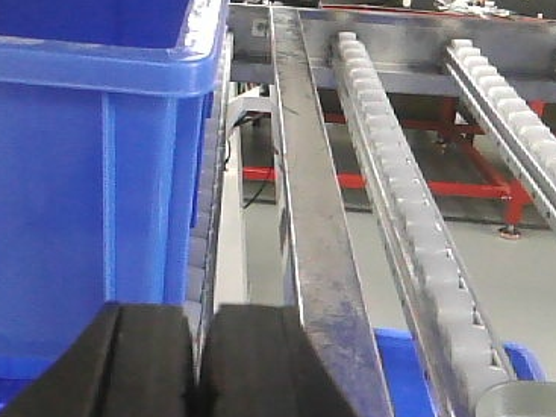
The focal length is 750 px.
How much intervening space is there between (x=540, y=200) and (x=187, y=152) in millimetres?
509

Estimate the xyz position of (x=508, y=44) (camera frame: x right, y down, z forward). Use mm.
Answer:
(258, -187, 905)

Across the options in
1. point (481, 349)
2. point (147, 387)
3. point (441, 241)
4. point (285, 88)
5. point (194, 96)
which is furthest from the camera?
point (285, 88)

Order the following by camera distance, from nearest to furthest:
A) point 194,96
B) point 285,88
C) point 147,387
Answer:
point 147,387
point 194,96
point 285,88

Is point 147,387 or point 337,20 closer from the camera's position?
point 147,387

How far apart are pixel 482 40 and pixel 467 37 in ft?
0.061

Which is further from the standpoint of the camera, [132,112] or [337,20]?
[337,20]

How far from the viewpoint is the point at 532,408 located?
1.300 ft

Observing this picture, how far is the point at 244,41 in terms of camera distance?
959 mm

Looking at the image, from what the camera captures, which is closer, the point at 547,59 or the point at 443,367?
the point at 443,367

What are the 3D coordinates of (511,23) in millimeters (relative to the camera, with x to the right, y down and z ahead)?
(265, -213, 916)

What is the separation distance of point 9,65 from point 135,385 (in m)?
0.216

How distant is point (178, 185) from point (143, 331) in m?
0.236

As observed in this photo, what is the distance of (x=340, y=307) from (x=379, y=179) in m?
0.277

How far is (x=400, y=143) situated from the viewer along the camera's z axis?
0.755 meters

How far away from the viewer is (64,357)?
0.317 ft

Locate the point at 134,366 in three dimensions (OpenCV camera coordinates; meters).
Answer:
(-0.019, 0.020, 0.098)

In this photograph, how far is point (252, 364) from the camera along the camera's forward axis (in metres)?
0.098

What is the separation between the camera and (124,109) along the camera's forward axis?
0.989ft

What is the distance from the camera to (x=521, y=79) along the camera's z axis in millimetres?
925

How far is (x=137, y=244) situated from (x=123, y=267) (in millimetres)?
14

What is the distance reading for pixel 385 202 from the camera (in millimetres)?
650

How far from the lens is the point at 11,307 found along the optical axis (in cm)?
35.6
